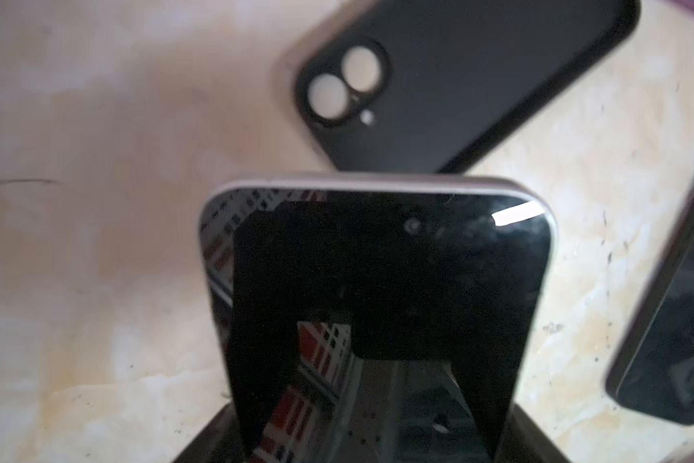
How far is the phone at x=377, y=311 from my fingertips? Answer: Roughly 44 mm.
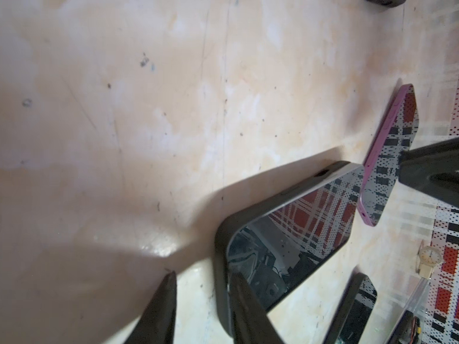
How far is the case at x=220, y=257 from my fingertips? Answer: Roughly 17 mm.
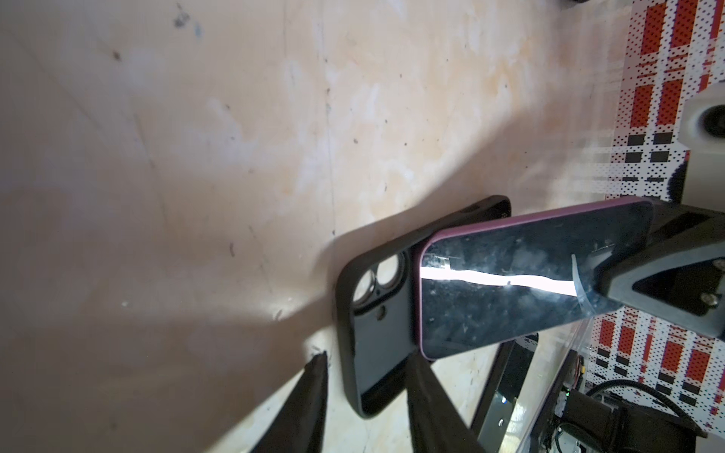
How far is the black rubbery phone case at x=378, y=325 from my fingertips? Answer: Roughly 28 mm.
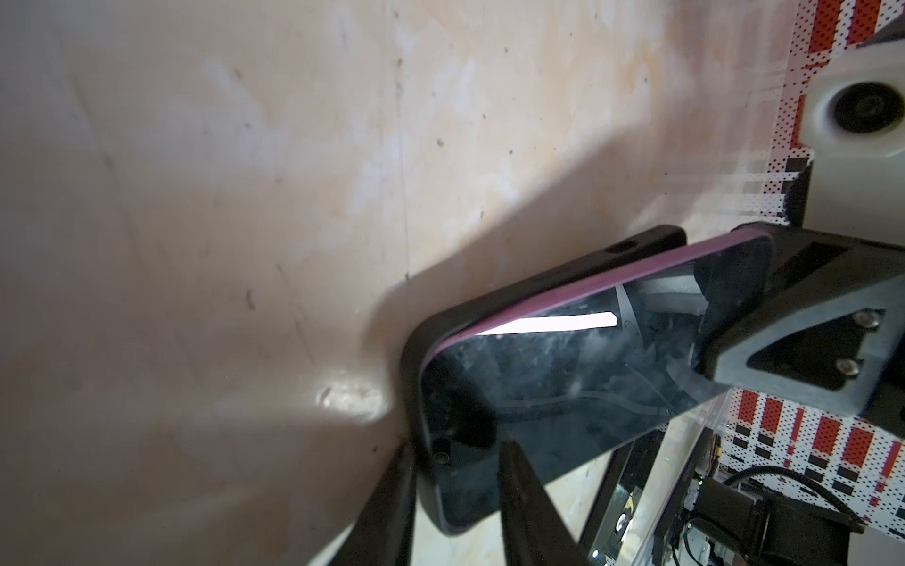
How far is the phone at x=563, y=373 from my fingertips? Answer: Roughly 43 mm.
